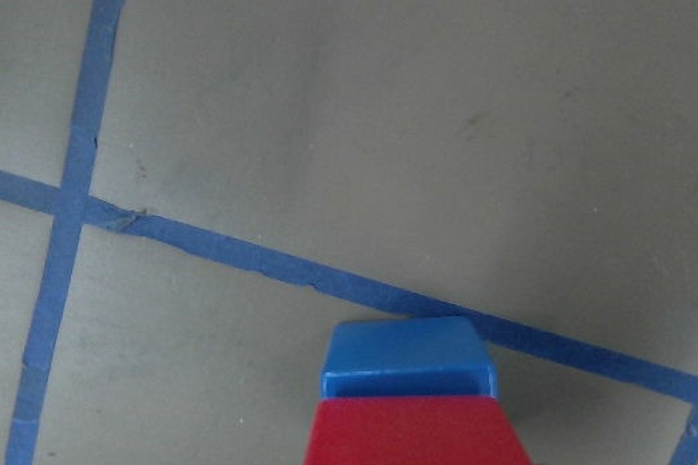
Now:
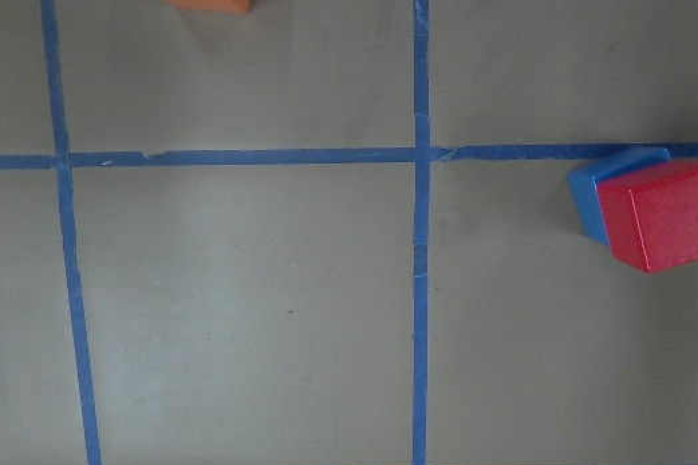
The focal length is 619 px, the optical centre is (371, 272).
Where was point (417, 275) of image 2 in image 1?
[20, 418]
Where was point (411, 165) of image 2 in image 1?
[48, 220]
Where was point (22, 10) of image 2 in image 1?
out of view
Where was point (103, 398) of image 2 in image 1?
out of view
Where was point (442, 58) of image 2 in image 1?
[146, 35]
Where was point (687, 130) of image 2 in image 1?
[575, 316]
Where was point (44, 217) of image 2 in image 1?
out of view
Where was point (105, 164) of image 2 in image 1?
out of view
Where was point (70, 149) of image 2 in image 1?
out of view
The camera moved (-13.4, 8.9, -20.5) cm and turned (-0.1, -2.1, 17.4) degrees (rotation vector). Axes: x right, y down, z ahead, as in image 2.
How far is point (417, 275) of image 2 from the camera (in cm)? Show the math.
In image 1: (20, 418)
Lens distortion: small
Corrected for the turn = (20, 418) rotated by (0.1, 2.1, -17.4) degrees = (107, 507)
Shift in x = 107 - 417 = -310 px
Pixels from centre = 107 - 371 = -264 px
Depth = (focal length · move right - pixels from centre · move ahead) / shift = (619 · (-13.4) - (-264) · (-20.5)) / (-310) = (-8294.6 - 5412) / (-310) = -13706.6 / (-310) = 44.2 cm
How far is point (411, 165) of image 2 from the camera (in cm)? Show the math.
In image 1: (48, 220)
Lens distortion: small
Corrected for the turn = (48, 220) rotated by (0.1, 2.1, -17.4) degrees = (75, 314)
Shift in x = 75 - 411 = -336 px
Pixels from centre = 75 - 371 = -296 px
Depth = (focal length · move right - pixels from centre · move ahead) / shift = (619 · (-13.4) - (-296) · (-20.5)) / (-336) = (-8294.6 - 6068) / (-336) = -14362.6 / (-336) = 42.7 cm
